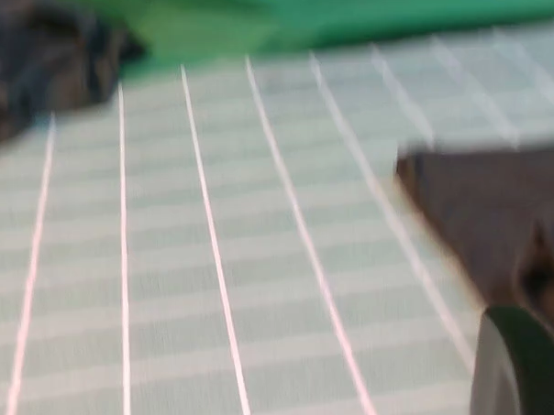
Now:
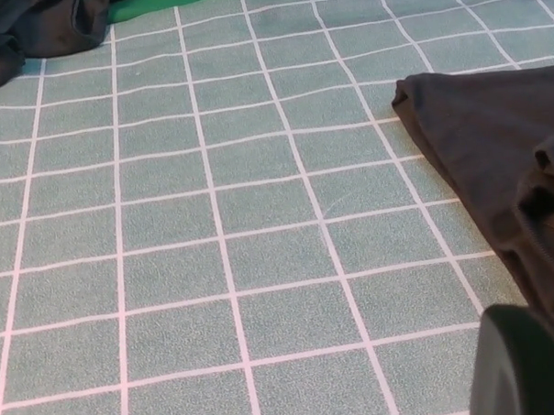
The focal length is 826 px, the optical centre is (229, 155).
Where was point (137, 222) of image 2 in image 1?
[142, 279]
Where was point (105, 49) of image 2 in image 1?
[114, 106]
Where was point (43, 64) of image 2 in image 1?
[52, 118]
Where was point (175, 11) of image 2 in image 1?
[182, 70]
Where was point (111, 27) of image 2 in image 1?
[119, 84]
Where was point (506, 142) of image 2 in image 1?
[505, 208]
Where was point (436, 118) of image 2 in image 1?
[436, 188]
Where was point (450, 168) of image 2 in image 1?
[450, 232]
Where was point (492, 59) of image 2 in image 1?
[491, 124]
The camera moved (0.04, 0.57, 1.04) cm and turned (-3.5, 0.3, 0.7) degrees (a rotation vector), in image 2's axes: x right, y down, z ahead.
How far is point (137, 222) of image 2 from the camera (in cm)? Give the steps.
Match in image 1: (142, 279)
Lens distortion: small
Corrected for the turn = (142, 279) rotated by (3.5, -0.3, -0.7) degrees = (139, 229)
Shift in y = 229 - 222 = 7 px, too small to triangulate
Estimated depth ≈ 40.0 cm
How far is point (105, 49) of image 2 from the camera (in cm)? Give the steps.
Match in image 1: (114, 106)
Lens distortion: small
Corrected for the turn = (114, 106) rotated by (3.5, -0.3, -0.7) degrees = (108, 57)
Shift in y = 57 - 49 = 8 px, too small to triangulate
Estimated depth ≈ 56.3 cm
